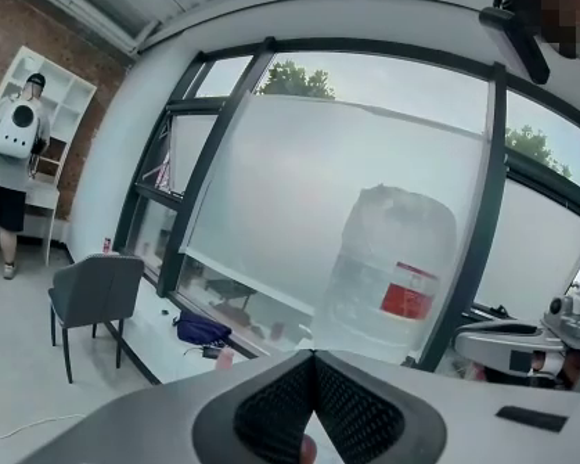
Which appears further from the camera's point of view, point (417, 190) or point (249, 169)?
point (249, 169)

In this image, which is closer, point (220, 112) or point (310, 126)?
point (310, 126)

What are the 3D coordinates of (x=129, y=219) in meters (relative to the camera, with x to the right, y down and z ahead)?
(-1.591, -0.144, 1.858)

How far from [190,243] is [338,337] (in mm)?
1376

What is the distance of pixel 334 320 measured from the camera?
1.303ft

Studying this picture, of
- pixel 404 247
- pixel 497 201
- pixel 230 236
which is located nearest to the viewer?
pixel 404 247

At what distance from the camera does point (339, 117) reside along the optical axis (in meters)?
1.17

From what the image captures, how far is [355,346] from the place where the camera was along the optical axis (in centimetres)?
36.7

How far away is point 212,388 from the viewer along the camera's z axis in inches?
2.67

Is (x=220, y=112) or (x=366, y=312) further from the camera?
(x=220, y=112)

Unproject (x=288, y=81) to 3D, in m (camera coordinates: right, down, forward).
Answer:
(-0.038, -1.135, 1.408)

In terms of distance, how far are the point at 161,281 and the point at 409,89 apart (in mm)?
2106

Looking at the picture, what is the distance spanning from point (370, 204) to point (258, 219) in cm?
92.8

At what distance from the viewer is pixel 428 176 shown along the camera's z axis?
925mm

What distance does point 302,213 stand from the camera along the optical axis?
116.4cm

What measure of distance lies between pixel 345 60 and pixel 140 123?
185.6 cm

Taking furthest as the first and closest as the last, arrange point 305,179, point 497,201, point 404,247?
point 305,179
point 497,201
point 404,247

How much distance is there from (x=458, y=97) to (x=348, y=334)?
1.48 metres

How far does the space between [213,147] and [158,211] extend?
0.90 metres

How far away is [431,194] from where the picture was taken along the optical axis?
35.72 inches

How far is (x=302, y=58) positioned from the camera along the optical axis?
1.40 metres

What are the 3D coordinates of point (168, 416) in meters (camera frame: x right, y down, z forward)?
(-0.041, 0.057, 0.049)

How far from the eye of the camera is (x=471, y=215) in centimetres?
80.4
